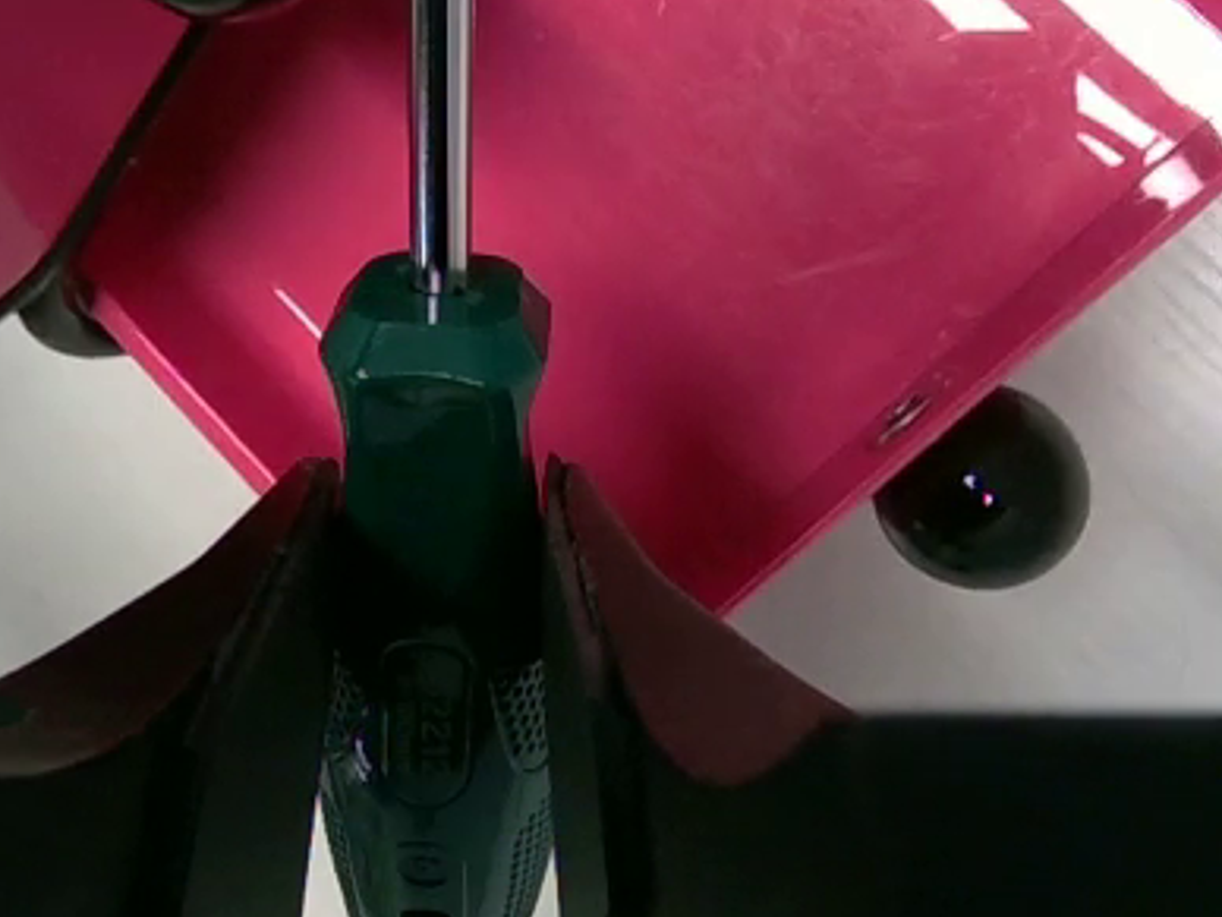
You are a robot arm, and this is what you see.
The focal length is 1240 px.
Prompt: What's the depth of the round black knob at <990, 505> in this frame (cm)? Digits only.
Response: 17.3

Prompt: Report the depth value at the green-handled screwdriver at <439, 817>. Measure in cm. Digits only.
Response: 13.6

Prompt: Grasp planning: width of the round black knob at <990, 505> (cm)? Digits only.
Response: 2.8

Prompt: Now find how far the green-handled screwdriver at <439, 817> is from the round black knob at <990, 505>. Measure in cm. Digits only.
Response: 8.9

